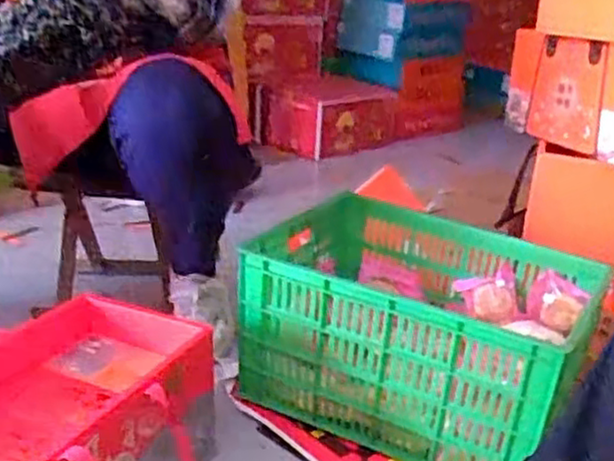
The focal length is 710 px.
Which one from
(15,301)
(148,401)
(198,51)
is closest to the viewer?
(148,401)

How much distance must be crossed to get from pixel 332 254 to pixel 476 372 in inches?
17.90

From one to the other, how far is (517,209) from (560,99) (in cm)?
22.2

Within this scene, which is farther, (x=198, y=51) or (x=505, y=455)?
(x=198, y=51)

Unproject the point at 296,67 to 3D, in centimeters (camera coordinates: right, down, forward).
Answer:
(-2.8, -58.3, 273.8)

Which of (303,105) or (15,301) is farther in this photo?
(303,105)

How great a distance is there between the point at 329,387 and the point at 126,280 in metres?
0.71

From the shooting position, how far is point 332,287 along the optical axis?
3.180 ft

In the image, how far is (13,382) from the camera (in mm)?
860

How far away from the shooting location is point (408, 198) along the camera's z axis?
231.8cm

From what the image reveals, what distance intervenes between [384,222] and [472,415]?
0.47 m

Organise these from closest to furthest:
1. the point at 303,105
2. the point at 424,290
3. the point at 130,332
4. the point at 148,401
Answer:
the point at 148,401, the point at 130,332, the point at 424,290, the point at 303,105

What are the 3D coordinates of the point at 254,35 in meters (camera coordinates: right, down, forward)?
(-0.166, -0.652, 2.585)

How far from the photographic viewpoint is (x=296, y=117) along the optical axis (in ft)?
8.65

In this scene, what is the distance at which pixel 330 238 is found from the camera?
1280mm

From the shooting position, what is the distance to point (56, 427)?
0.80 metres

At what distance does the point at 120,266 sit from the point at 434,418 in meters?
0.87

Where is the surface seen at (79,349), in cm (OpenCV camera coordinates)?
(-29.2, 15.7, 94.6)

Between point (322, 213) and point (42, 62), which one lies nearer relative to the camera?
point (42, 62)

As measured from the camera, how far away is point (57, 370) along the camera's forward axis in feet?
2.98

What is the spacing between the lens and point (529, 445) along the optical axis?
875 mm

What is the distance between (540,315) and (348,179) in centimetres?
189.0

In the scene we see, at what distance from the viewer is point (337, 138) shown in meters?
2.80
